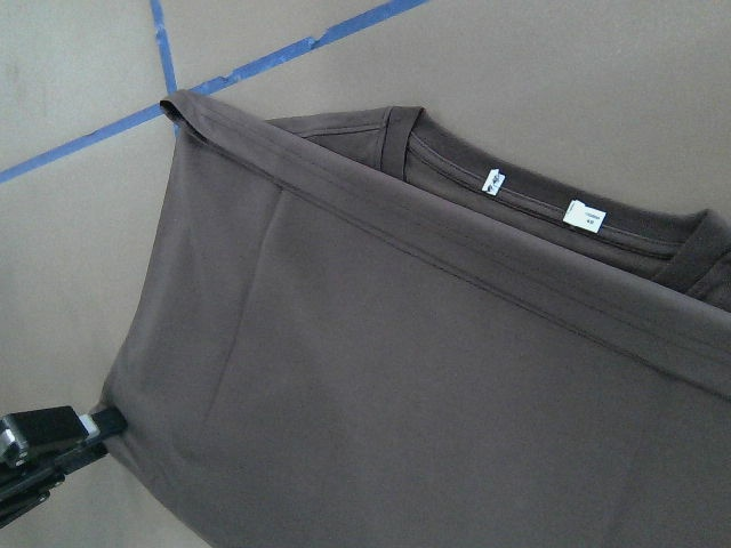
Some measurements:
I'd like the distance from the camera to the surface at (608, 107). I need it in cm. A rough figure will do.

Relative to the camera, the surface at (608, 107) sits at a depth of 29 cm.

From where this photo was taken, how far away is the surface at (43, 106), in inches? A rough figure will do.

The depth of the surface at (43, 106) is 18 in.

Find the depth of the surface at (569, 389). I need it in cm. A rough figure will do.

The surface at (569, 389) appears at a camera distance of 30 cm.

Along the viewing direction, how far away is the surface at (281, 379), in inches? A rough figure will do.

The surface at (281, 379) appears at a camera distance of 15 in.

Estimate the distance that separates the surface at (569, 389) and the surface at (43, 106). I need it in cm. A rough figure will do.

The straight-line distance between the surface at (569, 389) and the surface at (43, 106) is 48 cm.

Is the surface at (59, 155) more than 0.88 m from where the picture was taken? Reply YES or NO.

NO.

